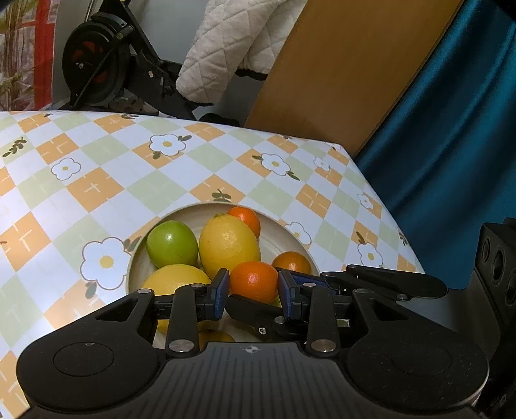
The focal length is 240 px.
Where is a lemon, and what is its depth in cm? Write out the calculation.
Position in the image: (228, 243)
Edge pixels: (199, 253), (252, 232)
Span in the image = sqrt((252 - 199)^2 + (253 - 232)^2) = 57 px
True span: about 5.0 cm
Depth = focal length * true span / span in the image = 240 * 5.0 / 57 = 21.1 cm
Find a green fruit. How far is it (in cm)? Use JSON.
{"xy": [171, 242], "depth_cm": 19.0}
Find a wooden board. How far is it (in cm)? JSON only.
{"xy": [350, 57], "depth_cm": 42.6}
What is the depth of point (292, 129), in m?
0.598
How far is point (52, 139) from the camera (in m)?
0.248
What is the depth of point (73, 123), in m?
0.281
